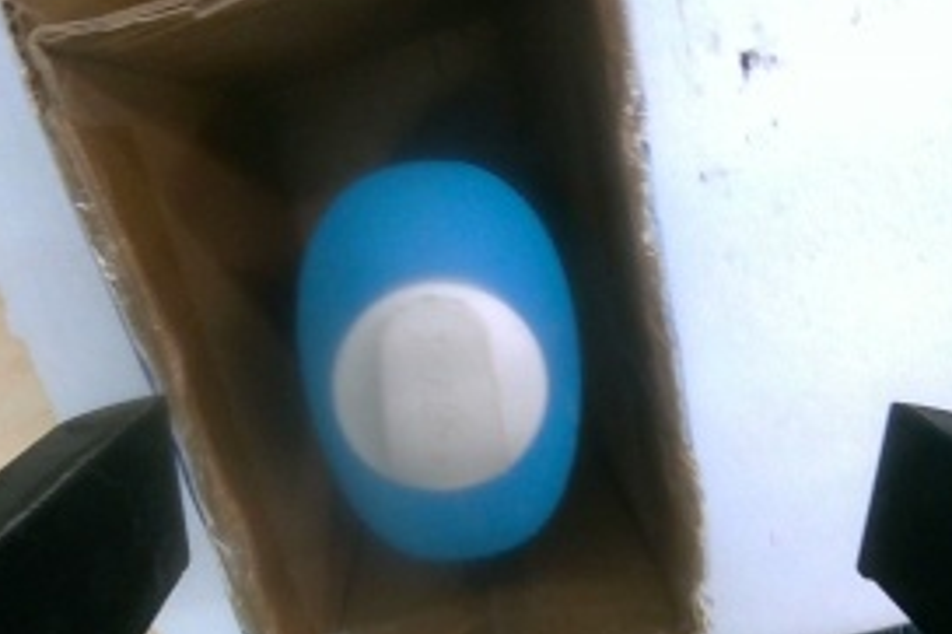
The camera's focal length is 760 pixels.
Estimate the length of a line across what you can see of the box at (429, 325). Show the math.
Real size ≈ 9.5 cm
Endpoints: (151, 369), (659, 290)
Size in the image = √((659 − 151)² + (369 − 290)²) = 514 px
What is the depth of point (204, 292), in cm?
17.1
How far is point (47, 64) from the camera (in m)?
0.12
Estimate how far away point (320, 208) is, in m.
0.29
